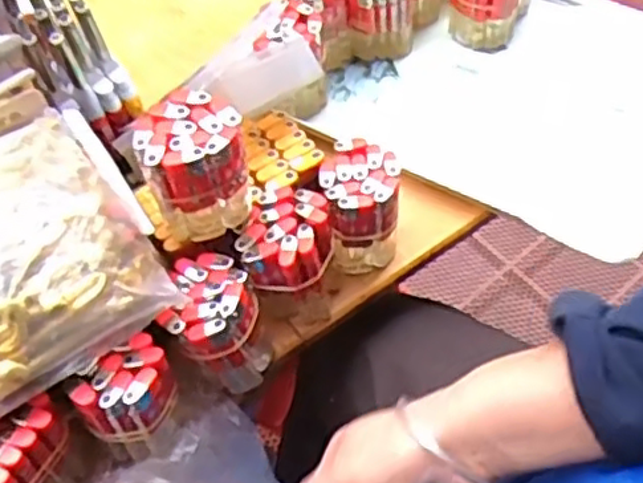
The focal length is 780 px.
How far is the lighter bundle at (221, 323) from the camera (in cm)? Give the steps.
Edge pixels: (171, 268), (268, 365)
True size ~ 8.8 cm
Size in the image = sqrt((268 - 171)**2 + (365 - 268)**2) = 137 px
Depth = focal length * true size / size in the image = 780 * 8.8 / 137 = 50.1 cm
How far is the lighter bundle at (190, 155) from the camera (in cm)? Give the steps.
Edge pixels: (188, 88), (188, 241)
True size ~ 9.2 cm
Size in the image = 241 - 88 = 153 px
Depth = focal length * true size / size in the image = 780 * 9.2 / 153 = 46.9 cm
